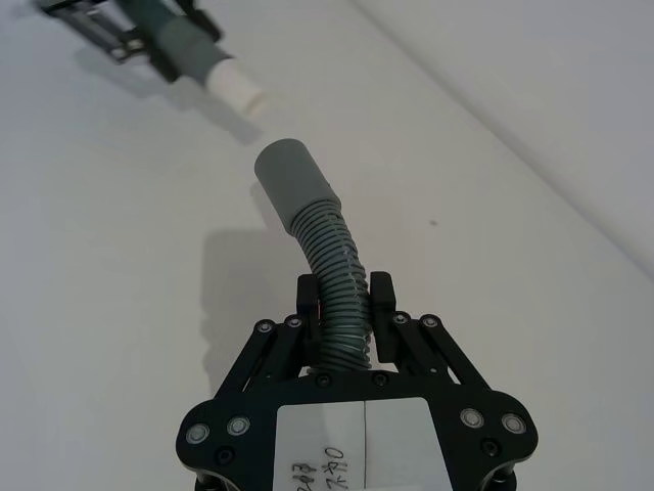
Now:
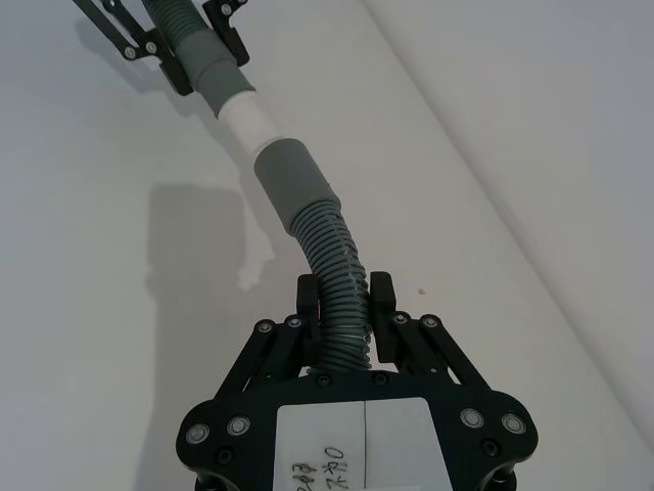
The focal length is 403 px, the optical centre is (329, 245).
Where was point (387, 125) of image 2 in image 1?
[324, 85]
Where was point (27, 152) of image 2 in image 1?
[7, 193]
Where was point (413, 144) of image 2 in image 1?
[353, 95]
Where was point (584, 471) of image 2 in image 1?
[602, 336]
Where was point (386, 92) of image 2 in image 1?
[316, 58]
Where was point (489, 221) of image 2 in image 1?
[447, 140]
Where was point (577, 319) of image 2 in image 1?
[563, 204]
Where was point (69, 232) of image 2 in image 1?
[57, 245]
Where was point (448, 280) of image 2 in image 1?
[417, 201]
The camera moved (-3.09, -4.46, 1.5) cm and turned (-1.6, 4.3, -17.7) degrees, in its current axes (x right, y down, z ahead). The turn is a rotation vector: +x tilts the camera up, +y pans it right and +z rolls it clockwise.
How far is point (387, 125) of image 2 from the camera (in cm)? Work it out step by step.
Same point in image 1: (324, 85)
Lens distortion: small
Without the rotation = (324, 85) rotated by (1.6, -4.3, 17.7) degrees = (345, 74)
Disparity in y = 74 − 125 = -51 px
Pixels from centre = 74 − 245 = -171 px
Depth = (focal length × move down − pixels from centre × move ahead) / disparity = (403 × (-4.46) − (-171) × 1.5) / (-51) = (-1797.38 − (-256.5)) / (-51) = -1540.88 / (-51) = 30.2 cm
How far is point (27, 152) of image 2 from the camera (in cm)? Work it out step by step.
Same point in image 1: (7, 193)
Lens distortion: small
Without the rotation = (7, 193) rotated by (1.6, -4.3, 17.7) degrees = (-12, 71)
Disparity in y = 71 − 152 = -81 px
Pixels from centre = 71 − 245 = -174 px
Depth = (focal length × move down − pixels from centre × move ahead) / disparity = (403 × (-4.46) − (-174) × 1.5) / (-81) = (-1797.38 − (-261)) / (-81) = -1536.38 / (-81) = 19.0 cm
